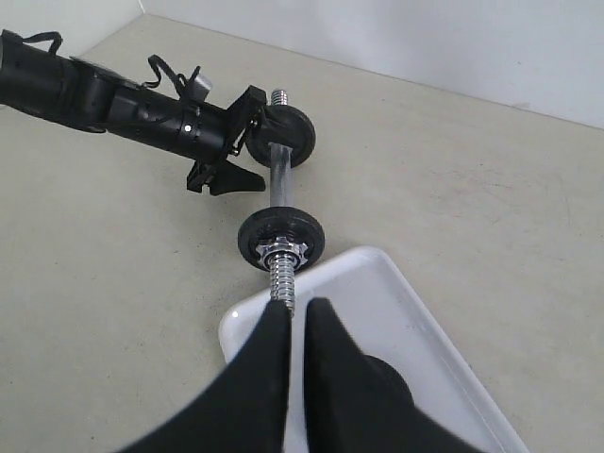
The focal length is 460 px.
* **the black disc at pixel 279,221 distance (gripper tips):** 33.8 centimetres
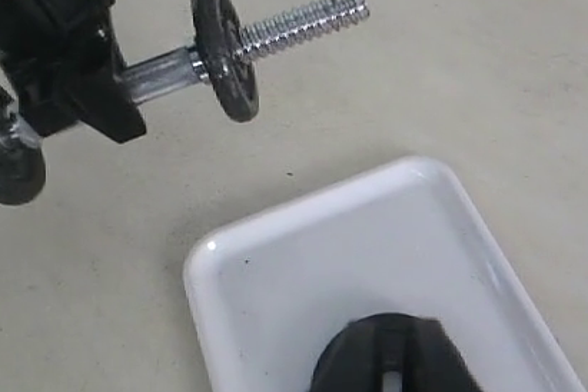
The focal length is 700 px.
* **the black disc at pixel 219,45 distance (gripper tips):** 28.1 centimetres
